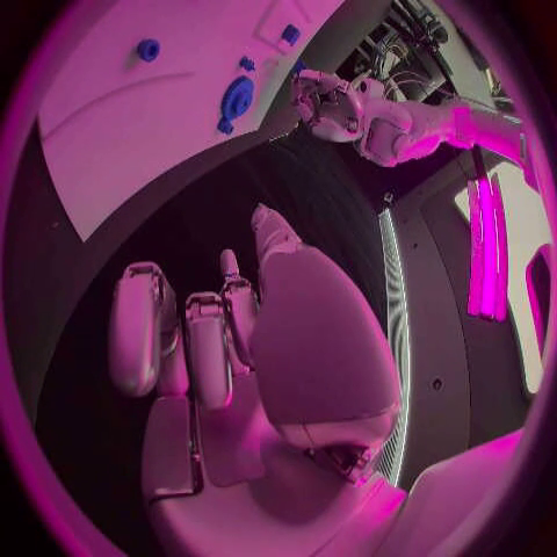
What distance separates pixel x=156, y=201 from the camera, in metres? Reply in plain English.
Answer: Pixel x=156, y=201 sits 0.197 metres from the camera.
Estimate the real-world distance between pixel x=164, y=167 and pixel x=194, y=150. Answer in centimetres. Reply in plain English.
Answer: The real-world distance between pixel x=164, y=167 and pixel x=194, y=150 is approximately 5.8 centimetres.
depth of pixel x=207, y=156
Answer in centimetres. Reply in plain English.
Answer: Pixel x=207, y=156 lies at roughly 25.1 centimetres from the camera.
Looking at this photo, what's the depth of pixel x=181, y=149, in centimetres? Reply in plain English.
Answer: The z-distance from the camera to pixel x=181, y=149 is 16.8 centimetres.
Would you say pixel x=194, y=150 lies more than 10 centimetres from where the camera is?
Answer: yes
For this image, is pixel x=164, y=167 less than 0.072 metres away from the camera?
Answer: no
